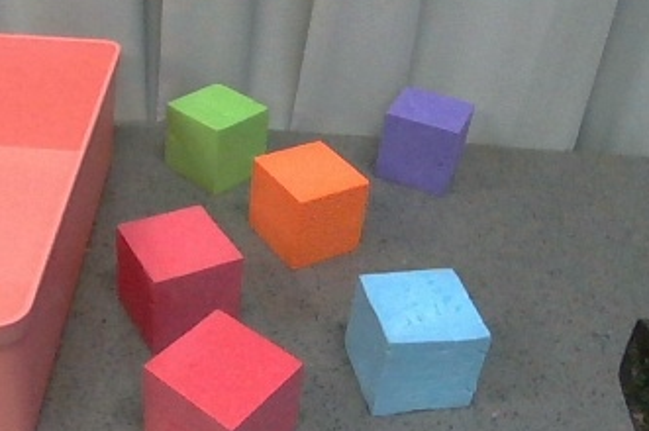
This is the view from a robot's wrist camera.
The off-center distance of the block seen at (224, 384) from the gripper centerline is 6 millimeters left.
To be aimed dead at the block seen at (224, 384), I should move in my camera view down.
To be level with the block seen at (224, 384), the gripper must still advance 213 millimeters.
